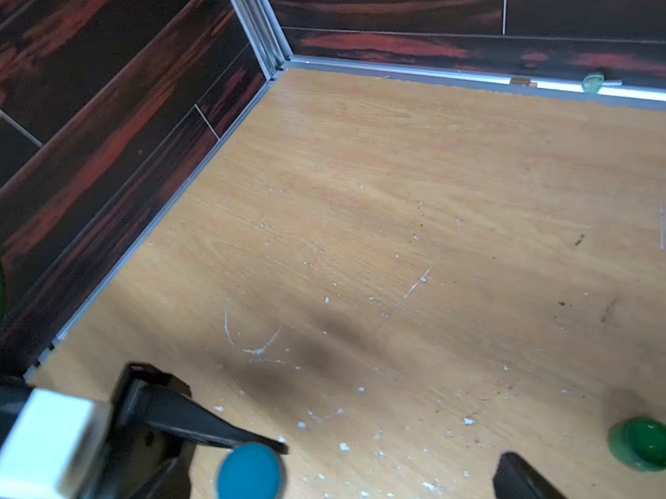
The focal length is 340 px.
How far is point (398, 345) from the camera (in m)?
0.359
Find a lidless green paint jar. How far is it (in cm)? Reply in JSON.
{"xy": [642, 442], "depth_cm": 24.1}
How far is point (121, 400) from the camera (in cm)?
19.9
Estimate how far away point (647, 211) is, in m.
0.340
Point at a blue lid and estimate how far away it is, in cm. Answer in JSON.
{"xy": [250, 472], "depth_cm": 16.9}
